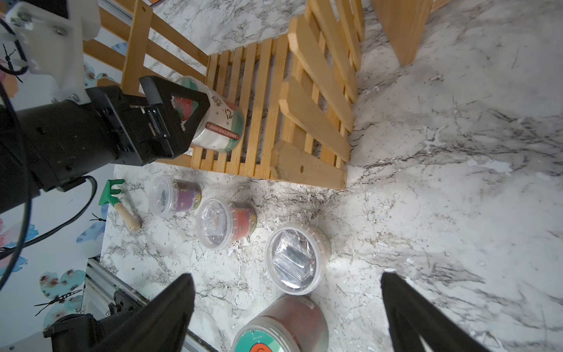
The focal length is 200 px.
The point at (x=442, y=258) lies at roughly 8.0 inches from the camera.
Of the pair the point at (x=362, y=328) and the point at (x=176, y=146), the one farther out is the point at (x=362, y=328).
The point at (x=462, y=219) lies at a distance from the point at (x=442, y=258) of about 1.7 inches.
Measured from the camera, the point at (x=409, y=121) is 9.0 inches away.
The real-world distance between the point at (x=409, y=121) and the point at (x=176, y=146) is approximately 9.9 inches.
